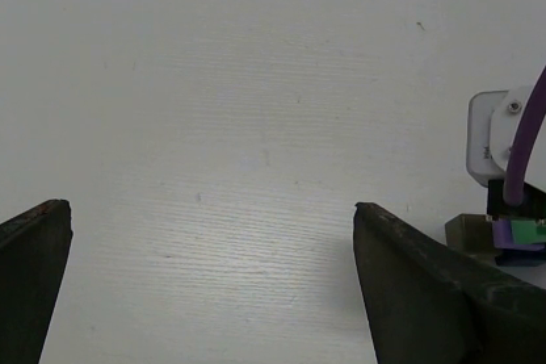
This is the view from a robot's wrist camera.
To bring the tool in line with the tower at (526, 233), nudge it right.
